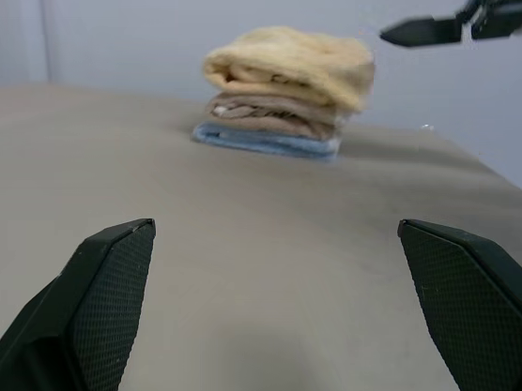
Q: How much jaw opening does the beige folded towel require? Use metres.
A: 0.04
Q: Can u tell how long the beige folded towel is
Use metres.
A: 0.14
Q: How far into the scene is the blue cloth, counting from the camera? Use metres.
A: 0.41
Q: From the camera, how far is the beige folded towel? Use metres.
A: 0.39
